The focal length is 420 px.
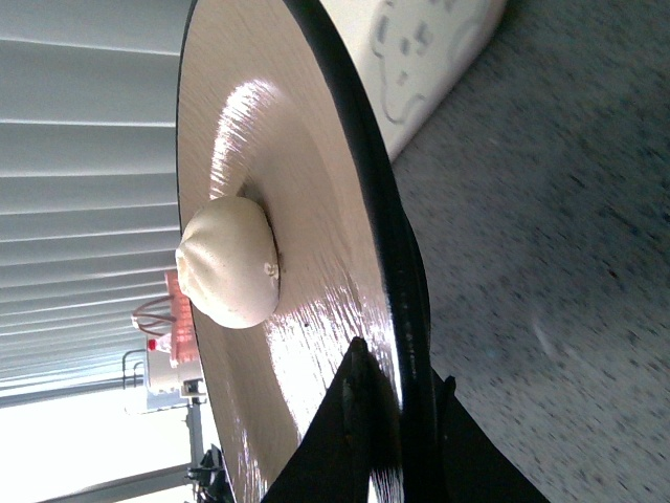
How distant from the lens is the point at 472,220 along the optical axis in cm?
21.6

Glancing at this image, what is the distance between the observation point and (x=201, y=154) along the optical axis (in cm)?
22.0

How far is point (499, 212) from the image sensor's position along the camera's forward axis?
19.7 centimetres

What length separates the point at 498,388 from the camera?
0.673 feet

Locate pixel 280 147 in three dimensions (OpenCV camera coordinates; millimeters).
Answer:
(-20, -39, 149)

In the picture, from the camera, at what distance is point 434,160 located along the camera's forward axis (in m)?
0.24

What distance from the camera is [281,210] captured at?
0.16 m

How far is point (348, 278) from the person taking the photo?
118 millimetres

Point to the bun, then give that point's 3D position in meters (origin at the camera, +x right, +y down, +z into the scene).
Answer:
[228, 262], at (-0.041, 0.002, 0.161)

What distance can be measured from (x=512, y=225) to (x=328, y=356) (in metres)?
0.11

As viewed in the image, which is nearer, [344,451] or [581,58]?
[344,451]

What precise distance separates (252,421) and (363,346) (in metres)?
0.15

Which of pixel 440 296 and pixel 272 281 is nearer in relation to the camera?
pixel 272 281

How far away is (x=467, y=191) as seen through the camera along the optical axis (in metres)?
0.22

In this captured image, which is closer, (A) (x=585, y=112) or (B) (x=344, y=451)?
(B) (x=344, y=451)

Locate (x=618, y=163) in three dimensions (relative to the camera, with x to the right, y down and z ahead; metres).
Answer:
(0.098, -0.032, 0.143)

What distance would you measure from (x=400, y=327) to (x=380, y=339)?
1.1cm

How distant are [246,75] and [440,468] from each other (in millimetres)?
139
